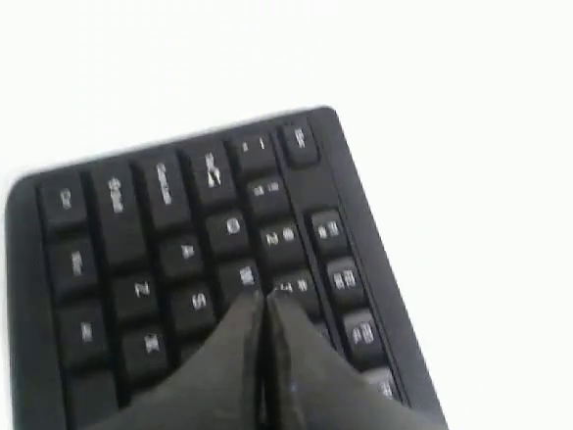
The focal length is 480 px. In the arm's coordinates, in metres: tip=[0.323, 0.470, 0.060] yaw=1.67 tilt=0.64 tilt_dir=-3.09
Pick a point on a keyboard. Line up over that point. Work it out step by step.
Keyboard: pixel (134, 245)
Where the gripper would land: (252, 351)
Error right in the picture ≈ -0.045 m
Error up in the picture ≈ 0.037 m
Picture right, in the arm's axes = (cos(yaw), sin(yaw)) = (cos(1.67), sin(1.67)) = (-0.099, 0.995)
Picture up, in the arm's axes = (-sin(yaw), cos(yaw)) = (-0.995, -0.099)
Move = error right × picture right + error up × picture up = -0.045 × (-0.099, 0.995) + 0.037 × (-0.995, -0.099) = (-0.032, -0.048) m
Target = tip + move = (0.323, 0.470) + (-0.032, -0.048) = (0.291, 0.422) m
Length of the move = √((-0.032)² + (-0.048)²) = 0.058 m
Lined up already (within 0.02 m)? 0.058 ≥ 0.02, so no
